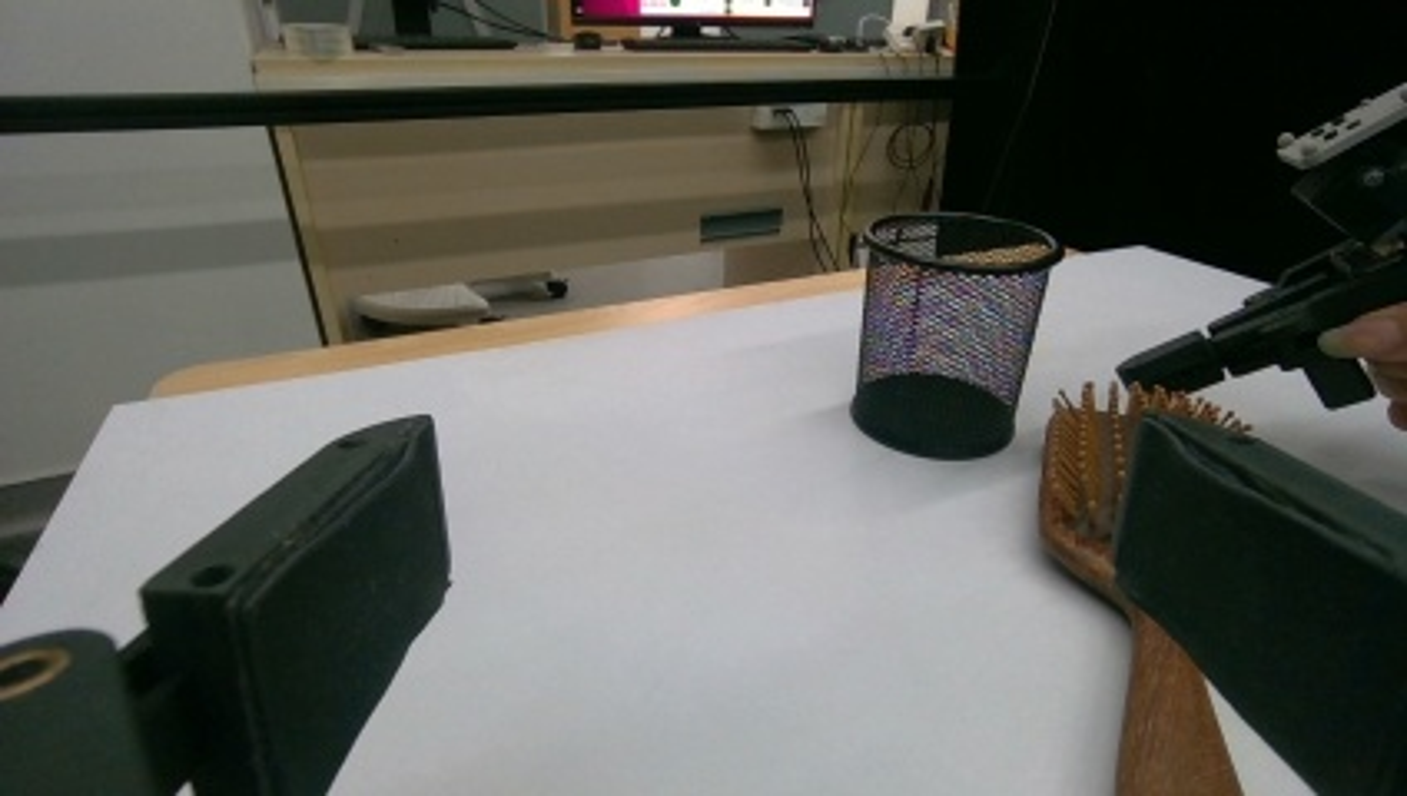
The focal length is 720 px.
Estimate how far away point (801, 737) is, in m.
0.207
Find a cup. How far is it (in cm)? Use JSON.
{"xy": [960, 266], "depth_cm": 29.9}
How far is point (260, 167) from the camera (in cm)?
118.5
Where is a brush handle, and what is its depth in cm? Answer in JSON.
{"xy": [1176, 757], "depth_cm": 18.4}
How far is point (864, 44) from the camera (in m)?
1.741
